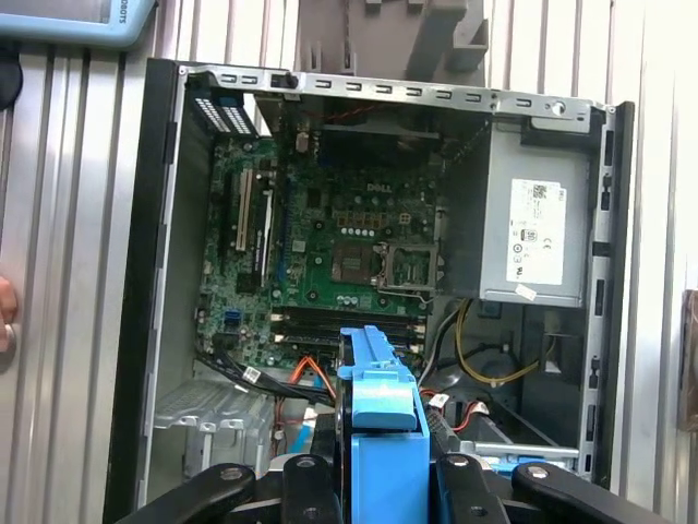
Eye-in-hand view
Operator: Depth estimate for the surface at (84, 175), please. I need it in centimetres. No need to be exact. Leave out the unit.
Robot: 48
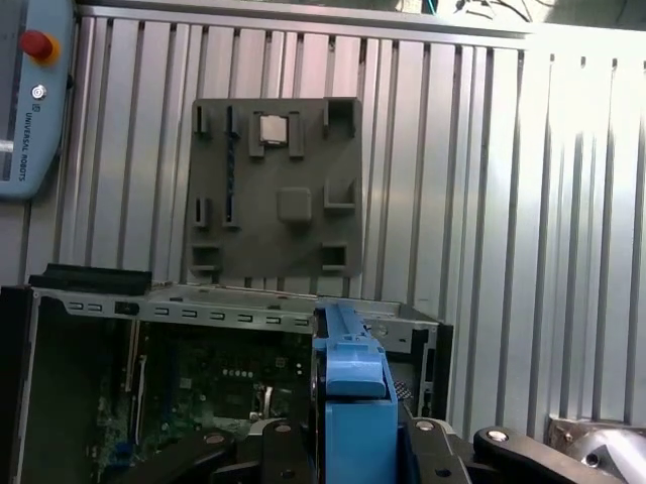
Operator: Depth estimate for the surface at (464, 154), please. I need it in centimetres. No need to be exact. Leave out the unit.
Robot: 50
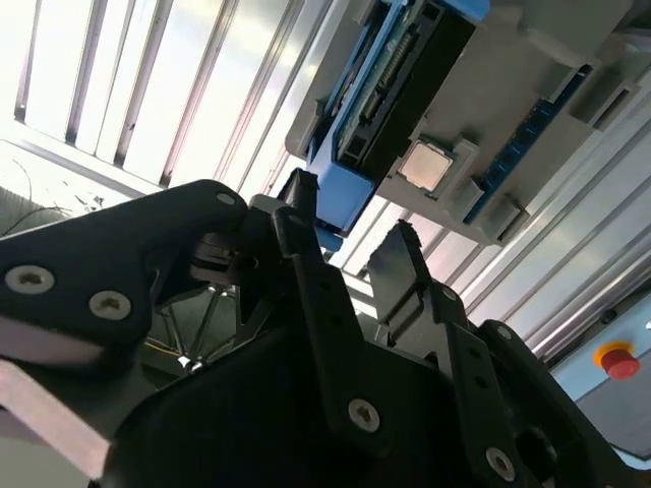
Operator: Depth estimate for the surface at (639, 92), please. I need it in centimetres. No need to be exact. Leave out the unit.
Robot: 30
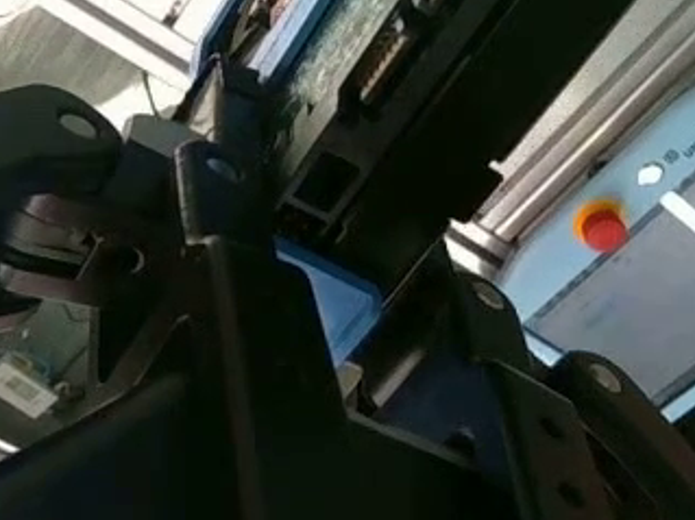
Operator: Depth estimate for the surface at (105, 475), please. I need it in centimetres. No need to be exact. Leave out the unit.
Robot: 7
